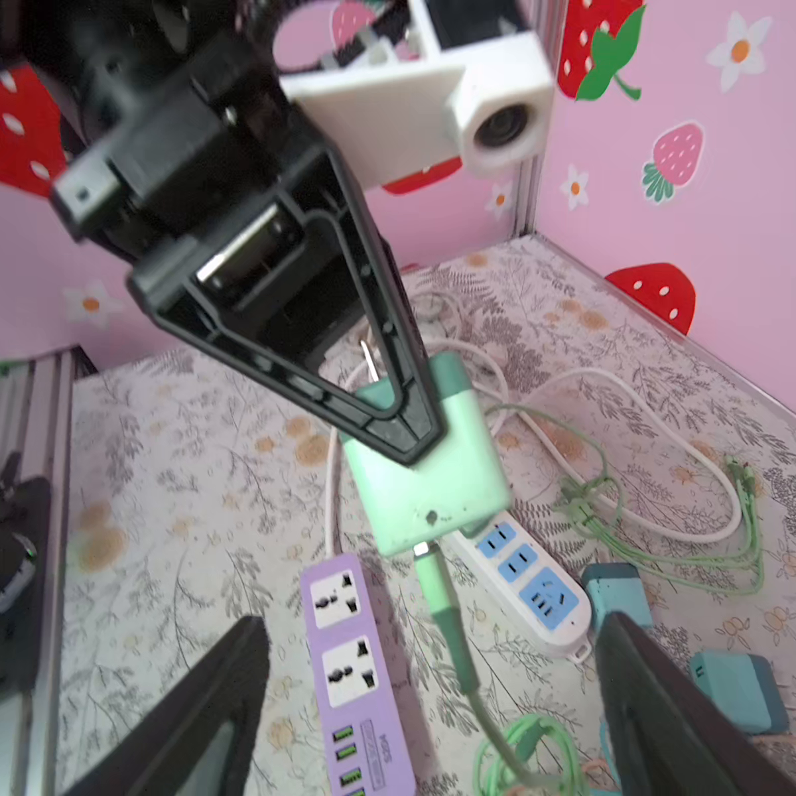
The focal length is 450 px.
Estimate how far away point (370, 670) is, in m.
0.31
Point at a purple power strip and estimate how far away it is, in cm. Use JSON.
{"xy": [367, 755], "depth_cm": 27.9}
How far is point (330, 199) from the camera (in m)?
0.12
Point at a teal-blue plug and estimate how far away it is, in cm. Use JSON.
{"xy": [734, 678], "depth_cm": 30.6}
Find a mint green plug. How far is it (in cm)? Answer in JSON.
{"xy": [420, 501], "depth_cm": 11.3}
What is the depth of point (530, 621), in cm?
33.7
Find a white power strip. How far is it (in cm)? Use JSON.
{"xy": [540, 595], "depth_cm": 34.6}
